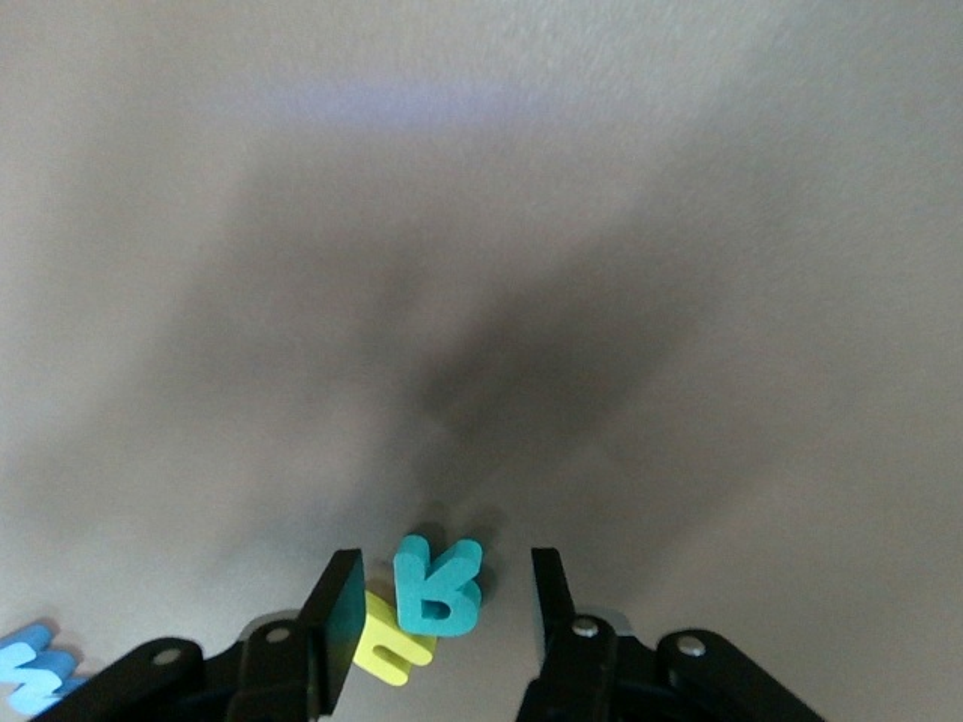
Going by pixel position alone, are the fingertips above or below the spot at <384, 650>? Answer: above
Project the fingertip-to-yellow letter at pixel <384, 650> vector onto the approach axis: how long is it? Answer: roughly 2.5 cm
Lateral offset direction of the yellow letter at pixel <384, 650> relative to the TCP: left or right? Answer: left
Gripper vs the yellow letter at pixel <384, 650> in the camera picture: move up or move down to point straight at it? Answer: down
